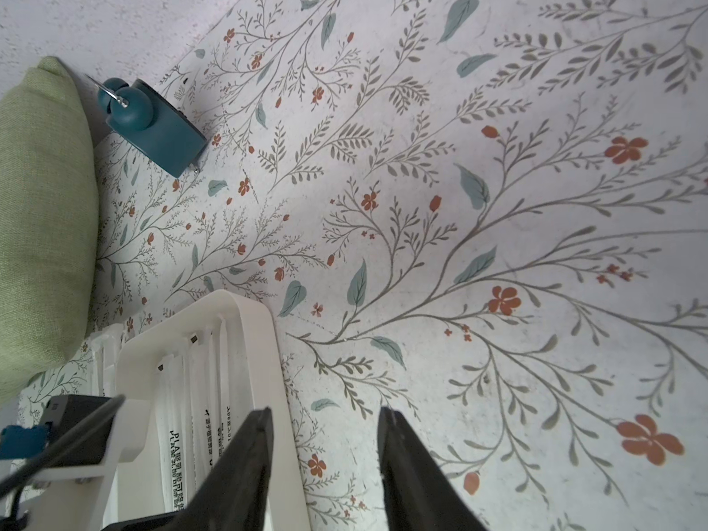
> Depth check: which is nearer the camera, pixel x=535, y=443 or pixel x=294, y=515?
pixel x=535, y=443
> How far away does pixel x=371, y=493 sit from the point where this was shot? [cm]
19.5
> What distance is pixel x=163, y=337 from the camera at? [cm]
28.7
> Q: distance between pixel x=371, y=493 and pixel x=163, y=337? [cm]
23.7
> is pixel x=36, y=179 more distant from the lens than pixel x=544, y=146
(yes/no)
Yes
> Tell me the distance between the camera and pixel x=376, y=327. [cm]
20.9
